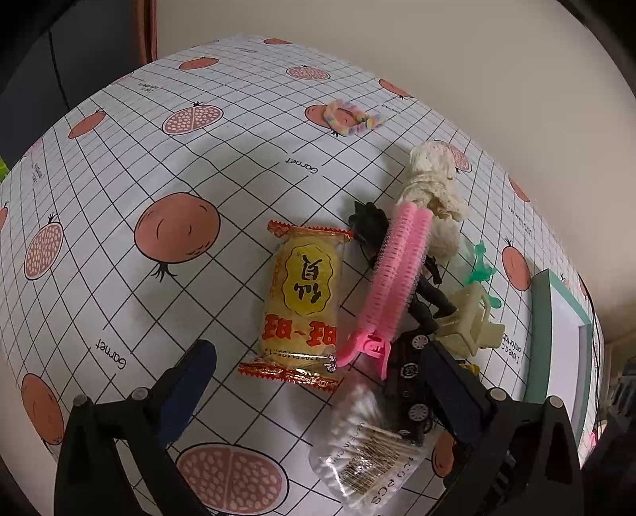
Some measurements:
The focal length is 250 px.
Quick one: point (119, 245) nearer the lens than point (492, 379)?
yes
Quick one: point (229, 424) nearer the lens than point (198, 250)?
yes
Quick one: point (438, 458) nearer the lens than point (218, 141)?
yes
distance camera point (498, 231)
Answer in centimeters. Tell me briefly.
The image puts point (498, 231) at a depth of 24.3 centimeters.
how far apart point (218, 141) and point (438, 458)
Answer in centimeters. Answer in a sentence.
The actual distance between point (218, 141) and point (438, 458) is close to 33.9 centimeters.
What is the distance between point (498, 231) and point (119, 245), measured point to point? Answer in centimeters. Answer in a sentence.
Point (119, 245) lies at a distance from point (498, 231) of about 39.5 centimeters.
